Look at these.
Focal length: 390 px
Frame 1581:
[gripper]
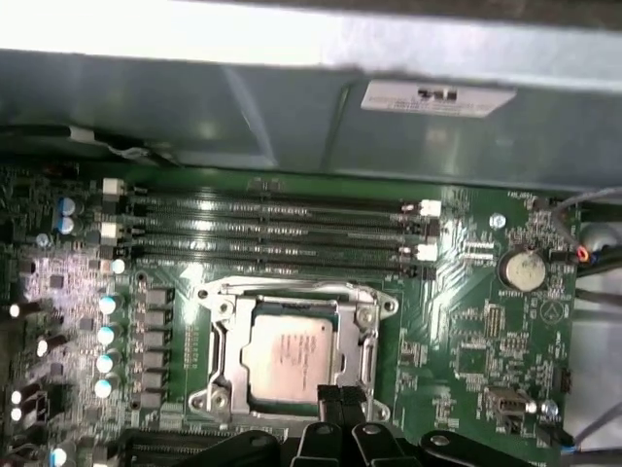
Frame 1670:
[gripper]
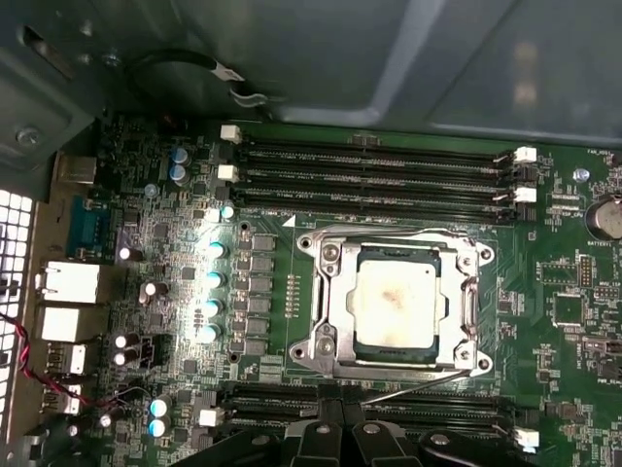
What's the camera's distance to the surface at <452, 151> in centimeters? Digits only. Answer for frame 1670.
20.4
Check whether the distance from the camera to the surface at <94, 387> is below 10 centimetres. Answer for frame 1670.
no
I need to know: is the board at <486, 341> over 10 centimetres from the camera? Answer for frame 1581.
yes
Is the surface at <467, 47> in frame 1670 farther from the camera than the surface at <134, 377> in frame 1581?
no
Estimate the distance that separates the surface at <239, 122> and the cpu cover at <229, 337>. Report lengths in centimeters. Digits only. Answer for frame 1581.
11.0
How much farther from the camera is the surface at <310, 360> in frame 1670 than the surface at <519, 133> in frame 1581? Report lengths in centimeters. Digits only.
8.7
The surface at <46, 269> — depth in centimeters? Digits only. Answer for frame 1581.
19.3
